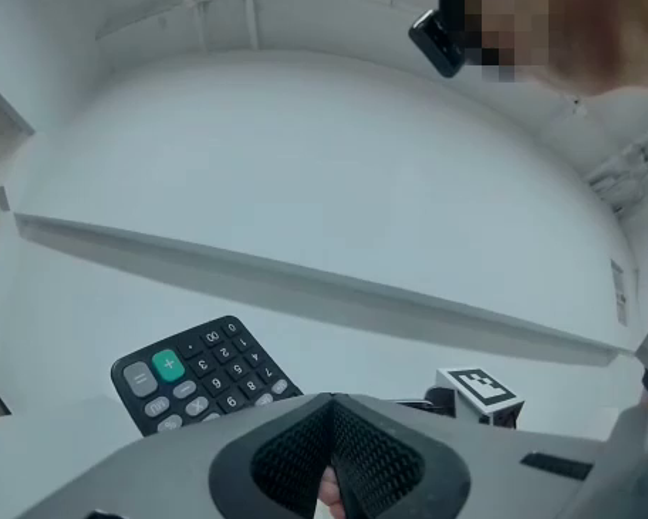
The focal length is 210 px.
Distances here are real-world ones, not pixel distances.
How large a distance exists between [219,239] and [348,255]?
1.419 feet

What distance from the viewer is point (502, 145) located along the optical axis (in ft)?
2.956

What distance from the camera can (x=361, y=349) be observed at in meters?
0.734

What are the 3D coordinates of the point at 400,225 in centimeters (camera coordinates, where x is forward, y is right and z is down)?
(72.4, 26.1, -12.2)

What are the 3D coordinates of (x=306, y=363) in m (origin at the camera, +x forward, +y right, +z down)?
(0.706, -0.064, 0.370)

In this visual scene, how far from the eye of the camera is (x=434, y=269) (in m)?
0.687

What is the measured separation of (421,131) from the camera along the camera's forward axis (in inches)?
33.75

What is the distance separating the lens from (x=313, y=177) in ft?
2.566

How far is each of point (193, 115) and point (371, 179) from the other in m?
0.922

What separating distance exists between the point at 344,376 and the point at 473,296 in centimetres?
55.5

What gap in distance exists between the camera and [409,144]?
2.725 feet

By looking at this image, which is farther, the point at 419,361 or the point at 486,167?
the point at 486,167

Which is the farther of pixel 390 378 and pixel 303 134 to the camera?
pixel 303 134

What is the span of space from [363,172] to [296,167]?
0.820 ft

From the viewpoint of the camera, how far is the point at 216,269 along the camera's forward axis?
79.6cm

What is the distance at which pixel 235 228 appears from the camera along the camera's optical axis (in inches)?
27.60

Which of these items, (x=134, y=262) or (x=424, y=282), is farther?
(x=134, y=262)
